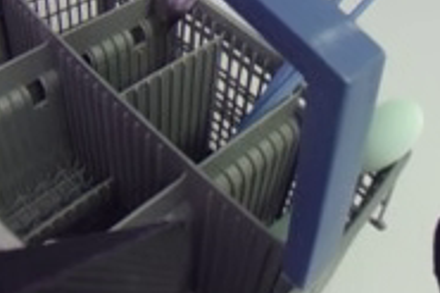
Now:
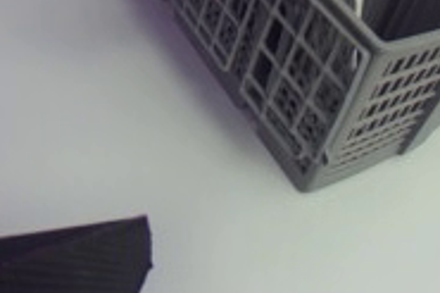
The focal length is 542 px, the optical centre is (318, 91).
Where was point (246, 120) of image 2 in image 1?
out of view
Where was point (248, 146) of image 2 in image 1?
out of view
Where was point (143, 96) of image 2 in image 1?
out of view
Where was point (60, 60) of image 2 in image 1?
out of view
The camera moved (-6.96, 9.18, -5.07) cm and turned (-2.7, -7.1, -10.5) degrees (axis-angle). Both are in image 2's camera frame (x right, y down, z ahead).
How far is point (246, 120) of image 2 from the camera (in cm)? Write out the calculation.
Match in image 1: out of view, so can't triangulate
Depth by eye ≈ 30.3 cm
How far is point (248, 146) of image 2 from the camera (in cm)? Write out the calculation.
Match in image 1: out of view, so can't triangulate
Depth by eye ≈ 29.3 cm
